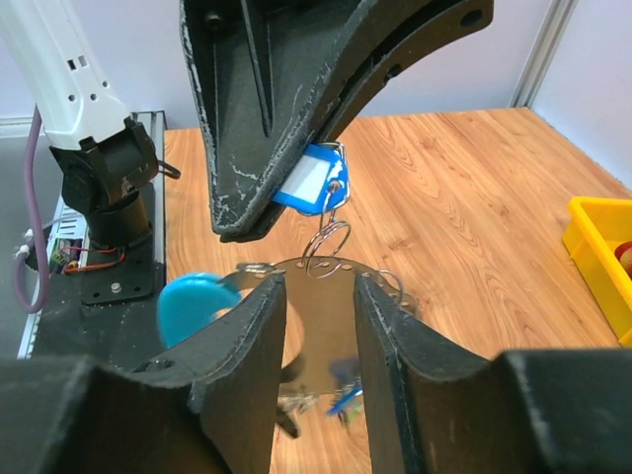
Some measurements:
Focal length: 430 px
The separation between the fingertips and the blue tag at column 310, row 183 measures 0.037 m.
